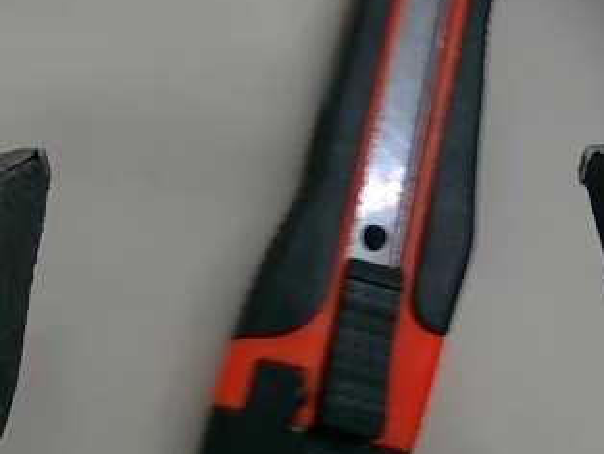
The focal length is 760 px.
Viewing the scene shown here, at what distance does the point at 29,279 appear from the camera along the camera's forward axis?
0.293 feet

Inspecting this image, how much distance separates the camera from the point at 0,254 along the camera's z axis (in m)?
0.079

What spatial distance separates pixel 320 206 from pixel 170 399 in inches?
1.76

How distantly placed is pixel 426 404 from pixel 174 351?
0.150 ft

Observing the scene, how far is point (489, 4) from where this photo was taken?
0.165 metres

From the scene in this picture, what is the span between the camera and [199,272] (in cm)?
14.0

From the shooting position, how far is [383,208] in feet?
0.478

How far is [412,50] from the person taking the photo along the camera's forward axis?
0.159 m

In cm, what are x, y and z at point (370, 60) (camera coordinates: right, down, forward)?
(1.4, -3.4, 15.6)

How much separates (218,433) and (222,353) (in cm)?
1.4

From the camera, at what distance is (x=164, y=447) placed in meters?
0.129

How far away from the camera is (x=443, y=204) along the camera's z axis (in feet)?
0.481

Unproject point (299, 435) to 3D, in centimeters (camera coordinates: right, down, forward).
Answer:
(-0.1, 3.6, 13.1)

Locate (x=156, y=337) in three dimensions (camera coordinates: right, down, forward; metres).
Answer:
(-0.026, 0.020, 0.135)

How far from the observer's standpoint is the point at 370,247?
0.144 metres
